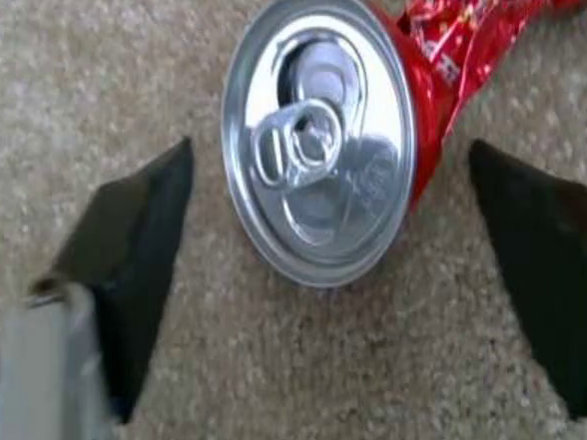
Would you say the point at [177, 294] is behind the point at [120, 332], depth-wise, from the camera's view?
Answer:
Yes
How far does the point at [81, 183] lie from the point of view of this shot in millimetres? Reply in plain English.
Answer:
The point at [81, 183] sits 160 millimetres from the camera.
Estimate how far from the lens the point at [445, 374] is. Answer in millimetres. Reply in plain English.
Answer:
The z-distance from the camera to the point at [445, 374] is 140 millimetres.
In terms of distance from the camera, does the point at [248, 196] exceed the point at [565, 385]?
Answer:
Yes
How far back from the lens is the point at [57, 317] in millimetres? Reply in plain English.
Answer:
Along the camera's viewing axis, the point at [57, 317] is 73 millimetres out.
